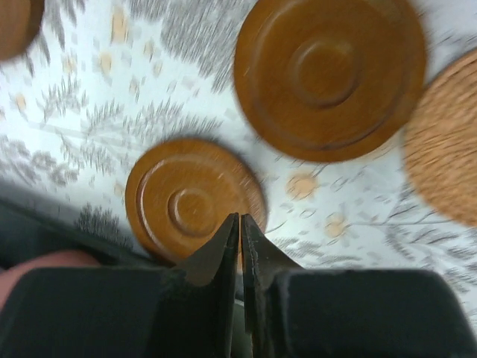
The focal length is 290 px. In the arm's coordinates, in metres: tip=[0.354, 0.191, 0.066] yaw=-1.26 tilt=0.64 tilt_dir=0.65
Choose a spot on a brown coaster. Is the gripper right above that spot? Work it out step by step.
Brown coaster: pixel (329, 72)
Going straight down, the gripper lands at: (259, 189)
Gap right in the picture ~ 0.041 m
Gap up in the picture ~ 0.074 m
Picture right, in the arm's axes = (cos(yaw), sin(yaw)) = (cos(-1.26), sin(-1.26)) = (0.306, -0.952)
Picture up, in the arm's axes = (-sin(yaw), cos(yaw)) = (0.952, 0.306)
Move = gap right * picture right + gap up * picture up = 0.041 * (0.306, -0.952) + 0.074 * (0.952, 0.306) = (0.083, -0.016) m
Target = tip + move = (0.354, 0.191) + (0.083, -0.016) = (0.437, 0.175) m
Length of the move = sqrt(0.083**2 + (-0.016)**2) = 0.085 m
Lined up (within 0.02 m)? 0.085 >= 0.02, so no
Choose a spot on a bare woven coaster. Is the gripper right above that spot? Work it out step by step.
Bare woven coaster: pixel (441, 134)
Going straight down, the gripper lands at: (259, 189)
Gap right in the picture ~ 0.106 m
Gap up in the picture ~ 0.039 m
Picture right, in the arm's axes = (cos(yaw), sin(yaw)) = (cos(-1.26), sin(-1.26)) = (0.306, -0.952)
Picture up, in the arm's axes = (-sin(yaw), cos(yaw)) = (0.952, 0.306)
Move = gap right * picture right + gap up * picture up = 0.106 * (0.306, -0.952) + 0.039 * (0.952, 0.306) = (0.070, -0.089) m
Target = tip + move = (0.354, 0.191) + (0.070, -0.089) = (0.424, 0.102) m
Length of the move = sqrt(0.070**2 + (-0.089)**2) = 0.113 m
Lined up (within 0.02 m)? 0.113 >= 0.02, so no
